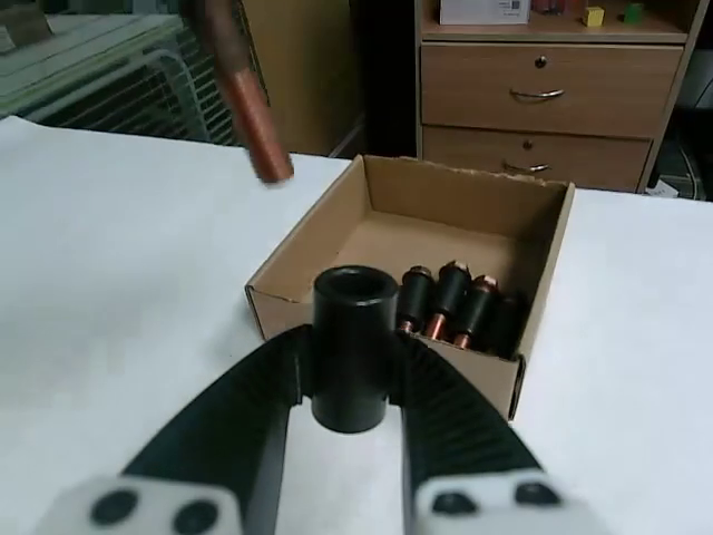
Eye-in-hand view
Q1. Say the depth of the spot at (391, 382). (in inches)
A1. 5.2

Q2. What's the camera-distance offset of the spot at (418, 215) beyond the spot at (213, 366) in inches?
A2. 4.3

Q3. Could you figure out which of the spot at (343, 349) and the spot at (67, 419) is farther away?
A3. spot at (67, 419)

